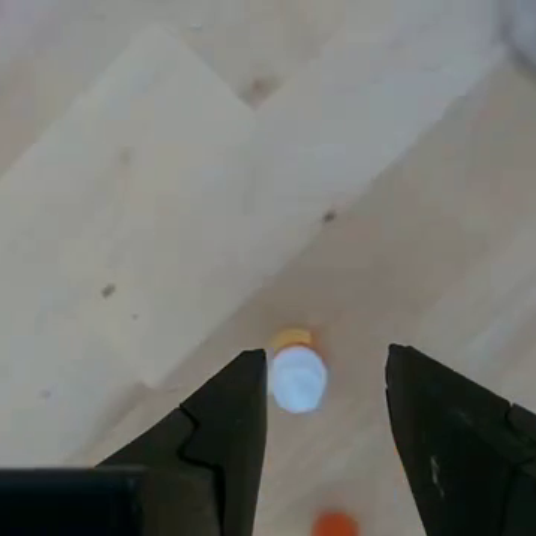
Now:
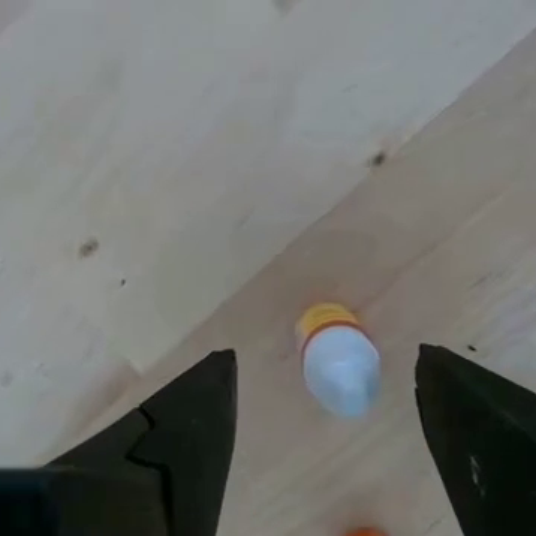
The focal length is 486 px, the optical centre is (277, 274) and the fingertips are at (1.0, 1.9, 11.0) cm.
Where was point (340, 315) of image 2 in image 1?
[299, 337]
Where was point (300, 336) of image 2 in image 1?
[271, 353]
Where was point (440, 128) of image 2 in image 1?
[376, 192]
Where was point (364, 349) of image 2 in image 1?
[315, 365]
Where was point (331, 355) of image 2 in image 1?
[290, 370]
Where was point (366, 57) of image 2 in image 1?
[315, 141]
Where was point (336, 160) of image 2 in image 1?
[296, 219]
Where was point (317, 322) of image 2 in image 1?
[281, 343]
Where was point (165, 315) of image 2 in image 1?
[168, 339]
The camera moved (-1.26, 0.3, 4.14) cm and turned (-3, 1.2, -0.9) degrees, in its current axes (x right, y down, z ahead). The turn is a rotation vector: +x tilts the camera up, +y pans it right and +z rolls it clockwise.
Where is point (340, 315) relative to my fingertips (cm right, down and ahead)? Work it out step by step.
Match in image 1: (299, 337)
Lens distortion: small
With the camera's turn undone = (299, 337) rotated by (3, -1.2, 0.9) degrees = (288, 311)
Parallax in x = 288 - 340 = -52 px
Pixels from centre = 288 - 277 = 11 px
Depth = (focal length × move right - pixels from centre × move ahead) / parallax = (486 × (-1.26) - 11 × 4.14) / (-52) = (-612.36 - 45.54) / (-52) = -657.9 / (-52) = 12.7 cm
Right of the camera = (x - centre x) × depth / focal length = (340 - 277) × 12.7 / 486 = 1.6 cm
Down from the camera = (y - centre y) × depth / focal length = (315 - 274) × 12.7 / 486 = 1.1 cm
Offset = (right, down, depth) - fingertips = (1.6, 1.1, 12.7) - (1.0, 1.9, 11.0) = (0.6, -0.8, 1.7) cm
If I closed now, would that point be between the fingertips? no
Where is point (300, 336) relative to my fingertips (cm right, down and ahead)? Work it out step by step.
Match in image 1: (271, 353)
Lens distortion: small
With the camera's turn undone = (271, 353) rotated by (3, -1.2, 0.9) degrees = (260, 327)
Parallax in x = 260 - 300 = -40 px
Pixels from centre = 260 - 277 = -17 px
Depth = (focal length × move right - pixels from centre × move ahead) / parallax = (486 × (-1.26) - (-17) × 4.14) / (-40) = (-612.36 - (-70.38)) / (-40) = -541.98 / (-40) = 13.5 cm
Right of the camera = (x - centre x) × depth / focal length = (300 - 277) × 13.5 / 486 = 0.6 cm
Down from the camera = (y - centre y) × depth / focal length = (336 - 274) × 13.5 / 486 = 1.7 cm
Offset = (right, down, depth) - fingertips = (0.6, 1.7, 13.5) - (1.0, 1.9, 11.0) = (-0.4, -0.2, 2.5) cm
If I closed now, would that point be between the fingertips? no
